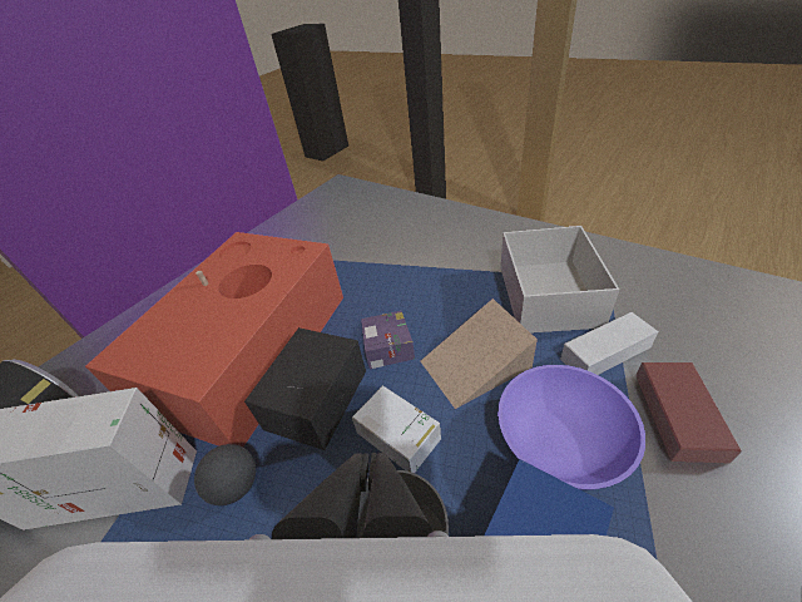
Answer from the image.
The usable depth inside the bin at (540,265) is 2 in.
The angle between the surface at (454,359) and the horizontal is 25 degrees.
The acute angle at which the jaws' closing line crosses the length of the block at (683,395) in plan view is 84 degrees.
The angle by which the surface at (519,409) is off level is 47 degrees.
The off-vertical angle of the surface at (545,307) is 0 degrees.
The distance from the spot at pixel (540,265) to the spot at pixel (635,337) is 6 in.
